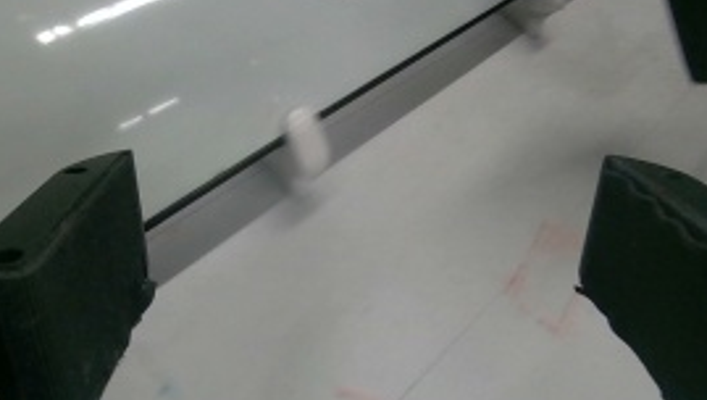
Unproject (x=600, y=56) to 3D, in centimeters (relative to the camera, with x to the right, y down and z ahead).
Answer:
(13.1, -7.6, 31.4)

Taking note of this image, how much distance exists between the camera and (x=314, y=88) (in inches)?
7.63

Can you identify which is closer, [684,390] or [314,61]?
[684,390]

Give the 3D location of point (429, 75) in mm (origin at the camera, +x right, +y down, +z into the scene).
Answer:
(35, -57, 267)

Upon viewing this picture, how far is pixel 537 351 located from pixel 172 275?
130mm

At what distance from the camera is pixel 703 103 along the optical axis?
0.32 meters

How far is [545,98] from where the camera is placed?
282mm

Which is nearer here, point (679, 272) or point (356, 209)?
point (679, 272)

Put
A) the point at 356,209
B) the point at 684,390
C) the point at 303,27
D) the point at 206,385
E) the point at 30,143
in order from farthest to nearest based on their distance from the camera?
the point at 356,209, the point at 303,27, the point at 206,385, the point at 30,143, the point at 684,390

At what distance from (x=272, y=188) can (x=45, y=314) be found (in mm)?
142

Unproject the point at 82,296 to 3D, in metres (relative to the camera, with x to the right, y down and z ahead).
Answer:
(-0.038, 0.013, 0.078)

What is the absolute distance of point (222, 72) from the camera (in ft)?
0.55

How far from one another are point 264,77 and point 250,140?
20mm

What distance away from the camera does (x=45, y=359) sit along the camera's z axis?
2.70 inches

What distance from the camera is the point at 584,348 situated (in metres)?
0.21

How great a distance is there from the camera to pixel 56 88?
136mm

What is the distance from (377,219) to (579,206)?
0.09 meters

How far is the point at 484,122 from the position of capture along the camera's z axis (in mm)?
260

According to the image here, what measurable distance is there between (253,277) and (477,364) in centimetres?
8.1

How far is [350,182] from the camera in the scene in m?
0.22

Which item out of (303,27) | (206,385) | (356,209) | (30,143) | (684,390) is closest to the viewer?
(684,390)

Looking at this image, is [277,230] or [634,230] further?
[277,230]

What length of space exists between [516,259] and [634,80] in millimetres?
150
